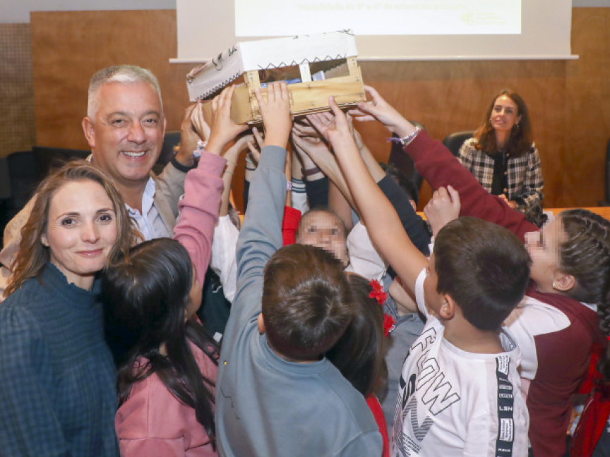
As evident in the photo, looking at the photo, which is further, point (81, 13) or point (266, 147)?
point (81, 13)

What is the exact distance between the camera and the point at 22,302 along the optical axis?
4.12 ft

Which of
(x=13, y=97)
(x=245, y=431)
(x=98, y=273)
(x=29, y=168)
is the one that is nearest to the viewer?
(x=245, y=431)

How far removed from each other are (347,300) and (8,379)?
0.69 metres

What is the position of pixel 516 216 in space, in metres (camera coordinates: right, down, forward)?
(0.62, -0.03, 1.76)

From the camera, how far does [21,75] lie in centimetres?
500

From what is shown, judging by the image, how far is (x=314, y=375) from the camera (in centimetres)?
117

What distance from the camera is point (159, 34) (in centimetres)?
476

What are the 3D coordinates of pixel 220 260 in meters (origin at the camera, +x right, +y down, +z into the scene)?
(-0.25, 0.09, 1.75)

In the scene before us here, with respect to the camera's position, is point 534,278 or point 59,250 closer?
point 59,250

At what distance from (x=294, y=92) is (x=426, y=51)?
354 cm

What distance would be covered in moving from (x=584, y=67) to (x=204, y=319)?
4624 millimetres

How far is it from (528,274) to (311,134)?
80cm

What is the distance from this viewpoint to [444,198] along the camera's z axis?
63.7 inches

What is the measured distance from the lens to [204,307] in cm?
191

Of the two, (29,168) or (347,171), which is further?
(29,168)

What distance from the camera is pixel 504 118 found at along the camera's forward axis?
4.12 meters

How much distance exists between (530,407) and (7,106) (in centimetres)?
487

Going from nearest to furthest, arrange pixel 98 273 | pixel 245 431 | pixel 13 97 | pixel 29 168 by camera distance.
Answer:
pixel 245 431, pixel 98 273, pixel 29 168, pixel 13 97

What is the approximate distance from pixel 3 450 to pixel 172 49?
4045mm

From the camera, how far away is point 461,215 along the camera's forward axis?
1.72 m

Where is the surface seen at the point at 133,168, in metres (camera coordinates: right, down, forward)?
(-0.53, -0.19, 1.84)

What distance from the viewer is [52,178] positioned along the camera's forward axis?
142 cm
